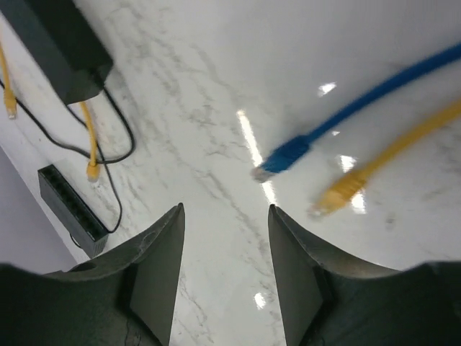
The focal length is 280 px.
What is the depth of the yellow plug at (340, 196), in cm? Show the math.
Physical span ≈ 1.4 cm
Opposite edges: (330, 186), (347, 203)
Span in the image = √((347 - 330)² + (203 - 186)²) = 24 px
Distance = focal length · physical span / span in the image = 280 · 1.4 / 24 = 16.3 cm
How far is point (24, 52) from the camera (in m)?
0.35
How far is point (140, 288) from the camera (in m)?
0.07
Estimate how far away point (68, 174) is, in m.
0.46
